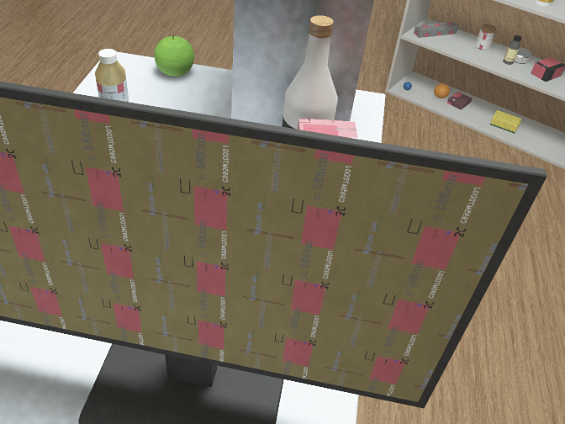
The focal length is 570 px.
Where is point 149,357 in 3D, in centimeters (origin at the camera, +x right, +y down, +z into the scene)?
(-16.4, 18.0, 70.1)

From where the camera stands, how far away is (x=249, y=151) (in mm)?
416

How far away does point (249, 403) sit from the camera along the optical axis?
670 millimetres

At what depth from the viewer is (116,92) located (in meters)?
1.025

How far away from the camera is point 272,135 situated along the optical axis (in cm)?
40.4

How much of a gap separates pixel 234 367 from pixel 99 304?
0.160 metres

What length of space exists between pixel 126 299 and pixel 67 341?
0.204m

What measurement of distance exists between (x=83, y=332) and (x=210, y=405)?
0.168m

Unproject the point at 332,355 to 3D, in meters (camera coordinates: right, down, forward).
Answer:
(0.050, 0.143, 0.575)

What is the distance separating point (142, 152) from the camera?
17.10 inches

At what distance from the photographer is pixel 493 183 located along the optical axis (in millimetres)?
401

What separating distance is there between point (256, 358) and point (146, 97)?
69.1 cm

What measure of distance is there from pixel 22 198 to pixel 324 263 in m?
0.269

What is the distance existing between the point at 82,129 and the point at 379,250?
9.82 inches

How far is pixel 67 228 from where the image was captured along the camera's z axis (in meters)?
0.511

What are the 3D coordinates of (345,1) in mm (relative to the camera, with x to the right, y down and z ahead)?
(85, -286, 782)

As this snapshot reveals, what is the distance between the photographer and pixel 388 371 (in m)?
0.577

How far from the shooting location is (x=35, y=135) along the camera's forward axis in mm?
441
